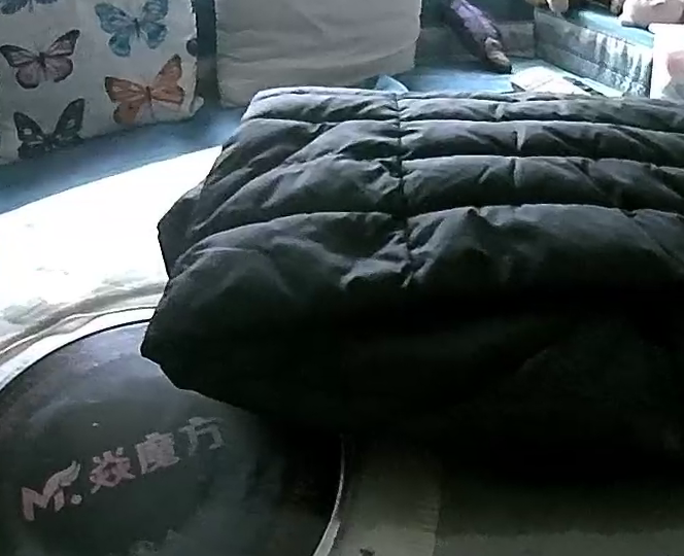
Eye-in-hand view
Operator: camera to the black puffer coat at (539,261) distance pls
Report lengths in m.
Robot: 0.33
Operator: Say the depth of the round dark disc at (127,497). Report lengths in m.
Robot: 0.35
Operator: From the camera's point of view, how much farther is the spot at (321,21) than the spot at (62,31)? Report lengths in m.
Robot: 0.32
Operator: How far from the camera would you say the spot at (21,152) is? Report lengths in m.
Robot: 1.79
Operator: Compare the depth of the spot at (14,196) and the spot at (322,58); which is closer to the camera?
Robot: spot at (14,196)
